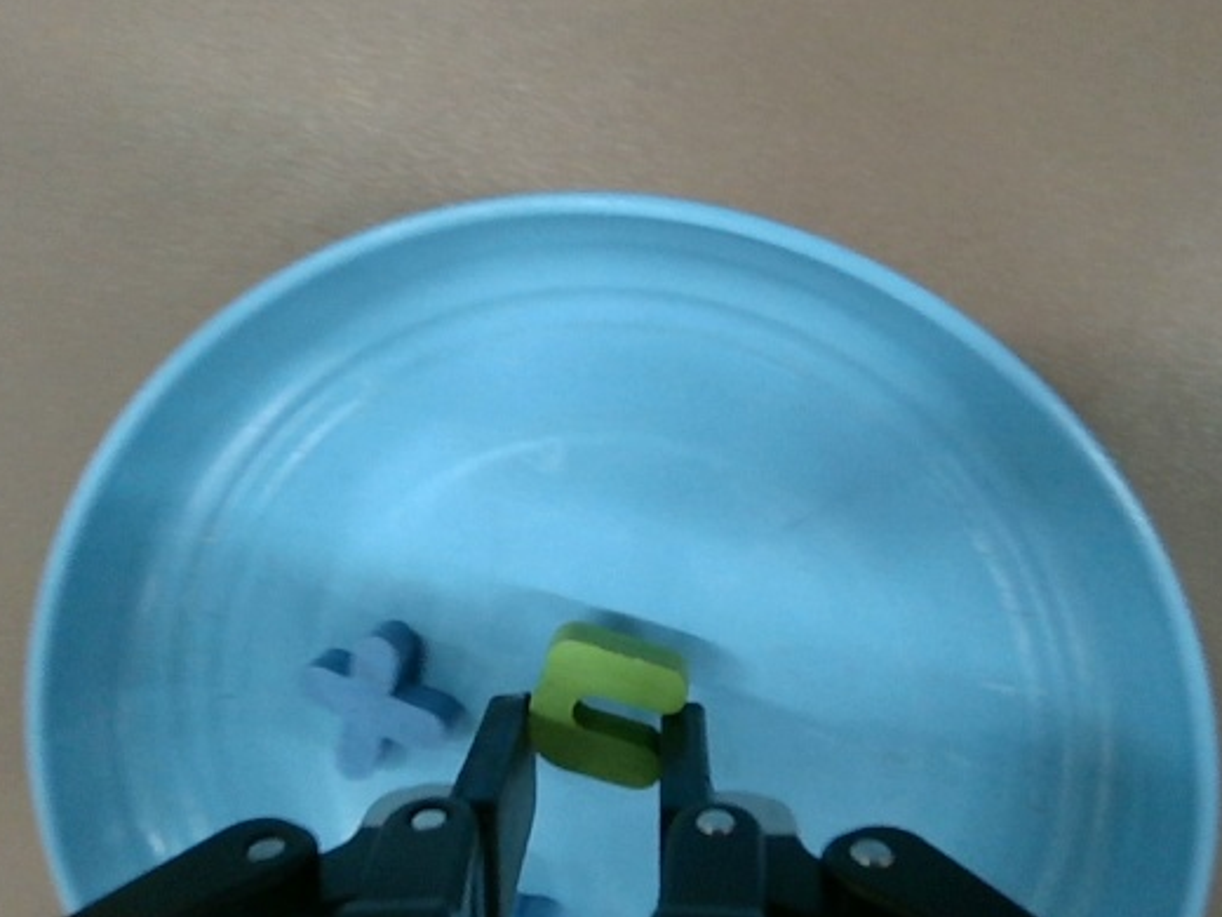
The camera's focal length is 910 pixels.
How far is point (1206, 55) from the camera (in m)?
0.148
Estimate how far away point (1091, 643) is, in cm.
15.1
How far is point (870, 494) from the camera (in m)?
0.159
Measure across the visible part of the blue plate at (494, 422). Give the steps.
Actual size ≈ 18.0 cm
Opposite edges: (62, 526), (1187, 617)
Size in pixels = sqrt((1187 - 62)^2 + (617 - 526)^2) = 1129 px
